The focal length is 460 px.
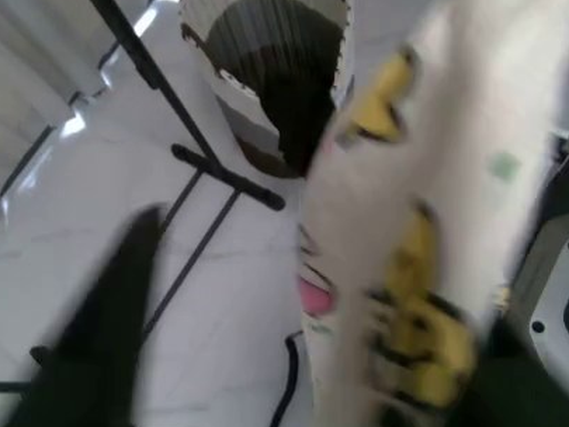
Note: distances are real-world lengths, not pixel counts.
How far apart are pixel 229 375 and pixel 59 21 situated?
1146 millimetres

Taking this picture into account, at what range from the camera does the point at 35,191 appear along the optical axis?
144.6 cm

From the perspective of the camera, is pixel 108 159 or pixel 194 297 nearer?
pixel 194 297

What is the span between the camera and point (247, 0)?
46.55 inches

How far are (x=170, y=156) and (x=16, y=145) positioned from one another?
1.808 ft

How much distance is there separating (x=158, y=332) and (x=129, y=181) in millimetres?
492

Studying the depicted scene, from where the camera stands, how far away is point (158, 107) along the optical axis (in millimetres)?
1487

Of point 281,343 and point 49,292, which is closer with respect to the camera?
point 281,343

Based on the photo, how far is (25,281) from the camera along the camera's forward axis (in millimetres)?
1323

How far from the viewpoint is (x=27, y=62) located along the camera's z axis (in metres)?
1.332

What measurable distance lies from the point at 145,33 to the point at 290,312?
3.784 ft

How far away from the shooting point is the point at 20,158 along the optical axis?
4.792 feet

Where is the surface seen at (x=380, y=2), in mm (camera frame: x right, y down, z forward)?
(292, -659, 1475)

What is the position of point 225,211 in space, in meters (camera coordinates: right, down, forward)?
(-0.171, -0.005, 1.291)

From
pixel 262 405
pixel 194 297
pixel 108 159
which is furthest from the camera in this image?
pixel 108 159

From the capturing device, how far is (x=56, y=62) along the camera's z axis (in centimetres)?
137.8

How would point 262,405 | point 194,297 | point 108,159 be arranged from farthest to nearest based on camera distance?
point 108,159, point 194,297, point 262,405

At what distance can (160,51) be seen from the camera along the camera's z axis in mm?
1579

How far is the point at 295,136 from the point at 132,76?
3.212ft

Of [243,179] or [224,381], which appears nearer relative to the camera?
[224,381]

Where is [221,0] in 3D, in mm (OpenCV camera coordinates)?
(-161, -535, 1143)

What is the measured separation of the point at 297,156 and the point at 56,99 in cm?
100.2

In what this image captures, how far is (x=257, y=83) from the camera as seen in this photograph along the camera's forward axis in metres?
1.349
